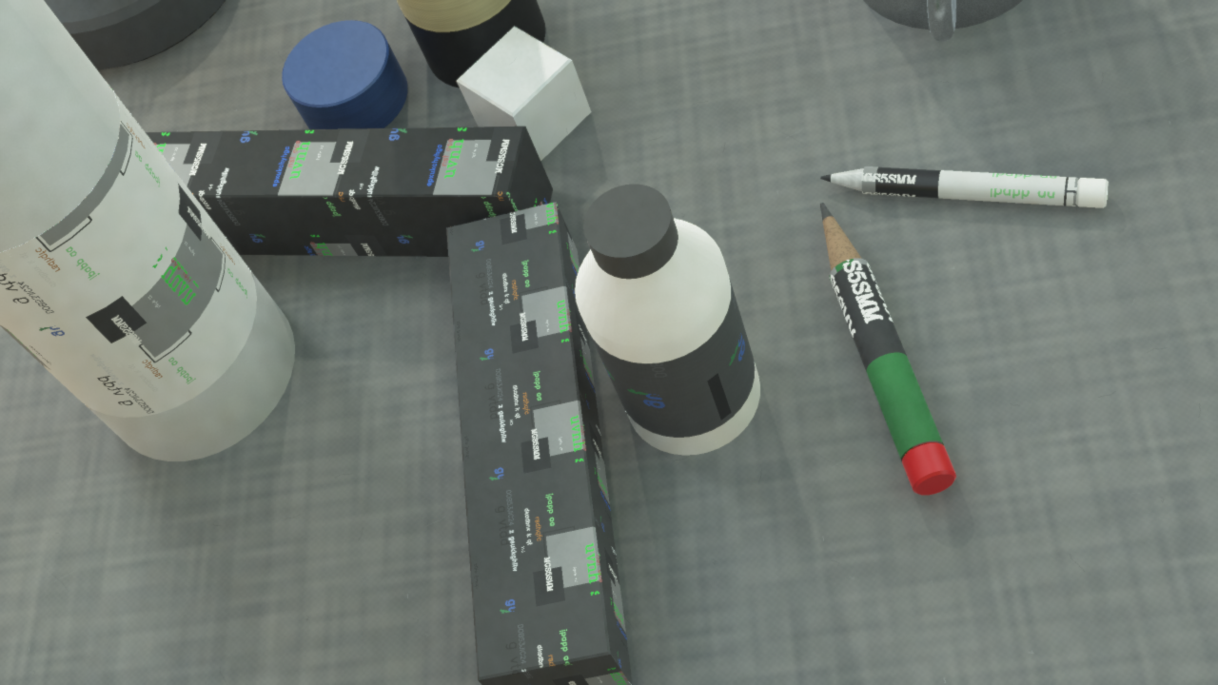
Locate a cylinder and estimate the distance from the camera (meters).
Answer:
(345,78), 0.706 meters

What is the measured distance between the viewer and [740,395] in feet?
1.897

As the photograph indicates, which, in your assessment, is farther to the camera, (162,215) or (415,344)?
(415,344)

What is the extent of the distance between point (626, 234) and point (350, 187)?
183 millimetres

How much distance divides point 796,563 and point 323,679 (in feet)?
0.608

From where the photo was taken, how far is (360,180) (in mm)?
647

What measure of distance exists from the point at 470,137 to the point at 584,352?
0.107m

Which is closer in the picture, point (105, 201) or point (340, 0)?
point (105, 201)

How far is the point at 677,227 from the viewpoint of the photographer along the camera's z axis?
0.525m

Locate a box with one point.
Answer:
(355, 185)

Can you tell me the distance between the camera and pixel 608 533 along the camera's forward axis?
22.58 inches

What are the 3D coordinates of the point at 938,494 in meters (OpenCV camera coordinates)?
(0.121, 0.056, 0.563)

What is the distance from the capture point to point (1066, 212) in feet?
2.011

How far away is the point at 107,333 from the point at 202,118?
21.7cm

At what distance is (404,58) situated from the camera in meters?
0.745

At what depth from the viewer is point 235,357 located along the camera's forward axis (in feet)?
2.035

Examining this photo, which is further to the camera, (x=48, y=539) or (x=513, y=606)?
(x=48, y=539)

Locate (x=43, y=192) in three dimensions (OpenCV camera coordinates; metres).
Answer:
(-0.189, -0.050, 0.510)

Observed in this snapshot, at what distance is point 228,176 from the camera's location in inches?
26.23
